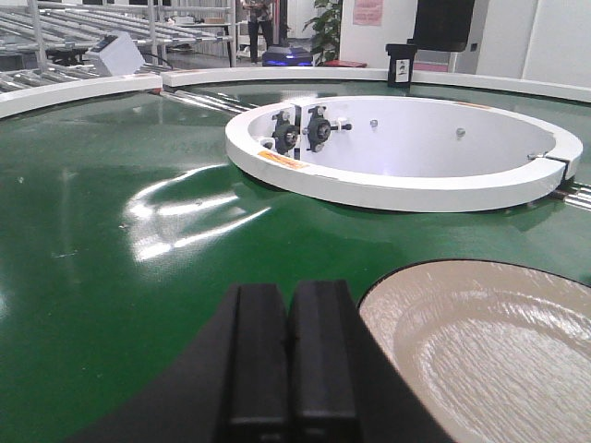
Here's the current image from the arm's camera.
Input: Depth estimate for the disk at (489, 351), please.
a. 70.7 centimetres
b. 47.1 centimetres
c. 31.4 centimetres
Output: c. 31.4 centimetres
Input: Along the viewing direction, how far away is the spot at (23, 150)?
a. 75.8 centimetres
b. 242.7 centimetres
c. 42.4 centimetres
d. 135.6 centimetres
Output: a. 75.8 centimetres
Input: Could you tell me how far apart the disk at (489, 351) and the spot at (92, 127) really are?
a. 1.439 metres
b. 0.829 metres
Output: b. 0.829 metres
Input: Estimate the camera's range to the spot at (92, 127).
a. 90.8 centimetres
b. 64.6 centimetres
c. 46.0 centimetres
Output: a. 90.8 centimetres
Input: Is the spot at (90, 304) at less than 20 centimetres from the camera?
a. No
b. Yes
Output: a. No
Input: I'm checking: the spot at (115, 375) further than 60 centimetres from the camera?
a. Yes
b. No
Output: b. No
